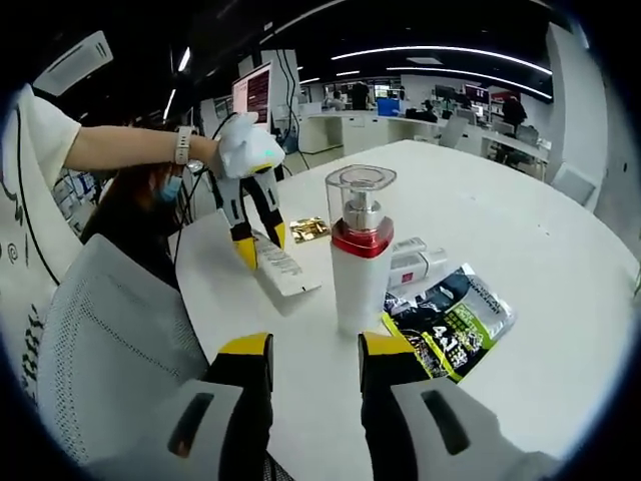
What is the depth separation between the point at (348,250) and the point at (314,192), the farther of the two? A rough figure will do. 37 centimeters
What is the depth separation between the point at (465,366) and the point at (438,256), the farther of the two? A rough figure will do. 11 centimeters
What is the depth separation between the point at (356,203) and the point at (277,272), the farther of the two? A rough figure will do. 14 centimeters
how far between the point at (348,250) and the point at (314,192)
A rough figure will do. 39 centimeters
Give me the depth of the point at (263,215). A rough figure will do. 31 centimeters
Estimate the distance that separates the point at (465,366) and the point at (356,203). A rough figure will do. 20 centimeters
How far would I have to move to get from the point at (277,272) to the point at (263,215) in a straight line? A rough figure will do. 9 centimeters
